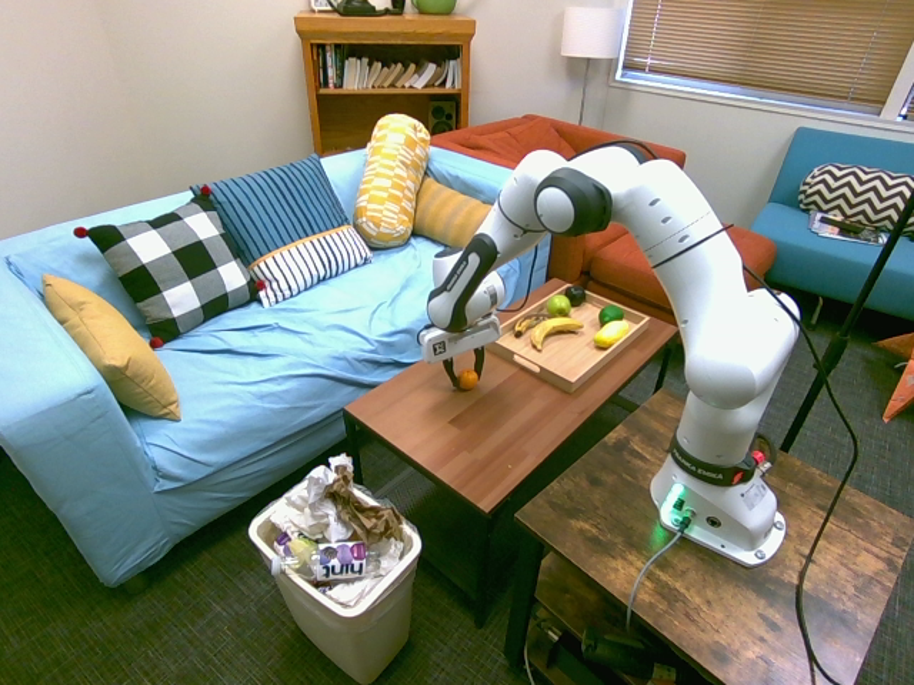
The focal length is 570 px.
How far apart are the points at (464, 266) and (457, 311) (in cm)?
10.1
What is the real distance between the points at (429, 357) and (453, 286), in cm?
26.9
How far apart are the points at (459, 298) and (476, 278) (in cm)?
6.5
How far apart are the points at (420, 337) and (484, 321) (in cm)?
15.5
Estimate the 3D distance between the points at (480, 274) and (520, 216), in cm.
13.5
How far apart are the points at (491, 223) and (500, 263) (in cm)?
7.3
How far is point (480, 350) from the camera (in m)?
1.372
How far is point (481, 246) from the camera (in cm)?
101.5
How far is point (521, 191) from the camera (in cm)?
94.1
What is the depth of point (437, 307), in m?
1.135
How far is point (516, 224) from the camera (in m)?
0.981
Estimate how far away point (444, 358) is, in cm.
133.2
